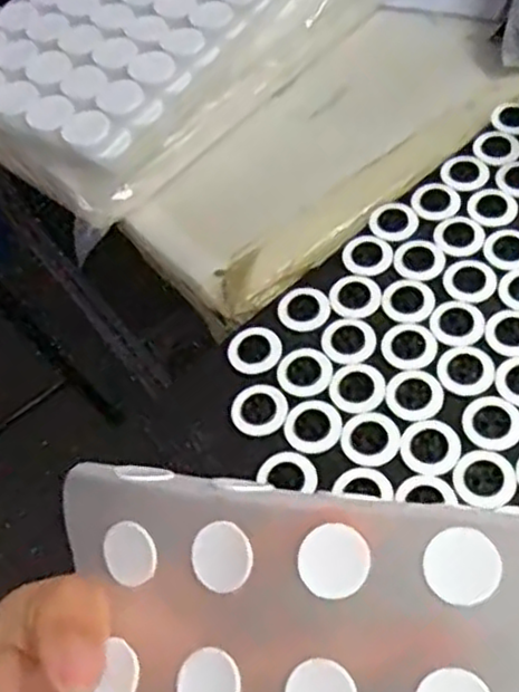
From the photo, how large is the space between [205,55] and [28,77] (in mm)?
112

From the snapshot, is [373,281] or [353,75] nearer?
[373,281]

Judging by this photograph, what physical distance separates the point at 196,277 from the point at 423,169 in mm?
163

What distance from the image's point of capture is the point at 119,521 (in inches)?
8.91

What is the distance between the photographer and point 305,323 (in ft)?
1.390

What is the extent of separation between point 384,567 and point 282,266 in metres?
0.276

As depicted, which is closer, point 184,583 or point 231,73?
point 184,583

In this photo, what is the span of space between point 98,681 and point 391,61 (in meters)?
0.474

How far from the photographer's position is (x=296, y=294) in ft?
1.430

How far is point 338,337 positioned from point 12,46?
0.291 m

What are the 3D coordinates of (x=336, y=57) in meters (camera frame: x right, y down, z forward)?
(0.056, -0.210, 0.559)

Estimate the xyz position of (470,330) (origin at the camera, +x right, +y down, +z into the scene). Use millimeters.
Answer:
(110, -8, 406)

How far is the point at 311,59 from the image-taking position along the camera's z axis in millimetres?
555

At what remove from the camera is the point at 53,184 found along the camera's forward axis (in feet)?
1.538

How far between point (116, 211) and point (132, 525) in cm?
30.0

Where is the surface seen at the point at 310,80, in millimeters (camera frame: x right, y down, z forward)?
(37, -190, 550)

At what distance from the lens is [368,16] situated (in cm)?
58.1

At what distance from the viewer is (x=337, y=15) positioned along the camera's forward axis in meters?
0.551

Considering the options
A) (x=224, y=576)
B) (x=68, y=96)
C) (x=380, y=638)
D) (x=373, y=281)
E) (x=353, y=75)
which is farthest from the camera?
(x=353, y=75)

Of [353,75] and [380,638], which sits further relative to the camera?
[353,75]

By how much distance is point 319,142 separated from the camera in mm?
535

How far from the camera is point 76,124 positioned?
46.5cm

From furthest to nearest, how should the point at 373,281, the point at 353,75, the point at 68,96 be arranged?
the point at 353,75 > the point at 68,96 > the point at 373,281
